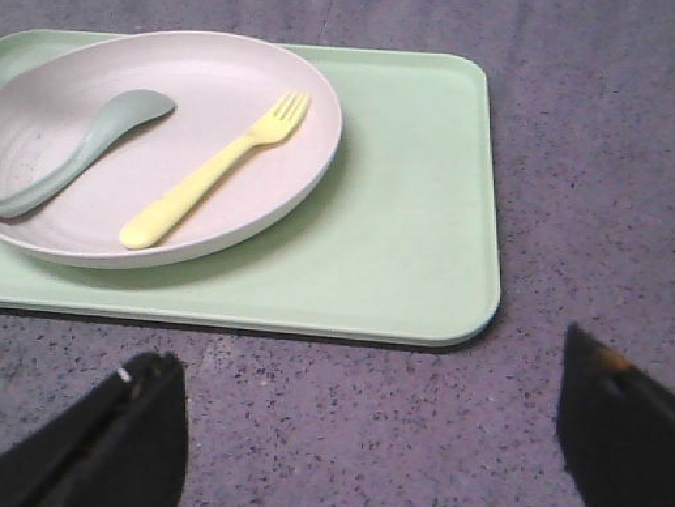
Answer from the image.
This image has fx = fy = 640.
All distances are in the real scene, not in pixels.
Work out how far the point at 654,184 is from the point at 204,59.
Estimated: 0.314 meters.
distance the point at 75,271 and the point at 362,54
About 0.264 meters.
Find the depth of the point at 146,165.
The camera is 0.398 meters from the point at 146,165.
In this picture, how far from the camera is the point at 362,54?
0.484 meters from the camera.
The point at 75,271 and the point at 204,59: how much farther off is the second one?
It's 0.117 meters deeper.
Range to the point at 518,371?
Its depth is about 0.299 meters.
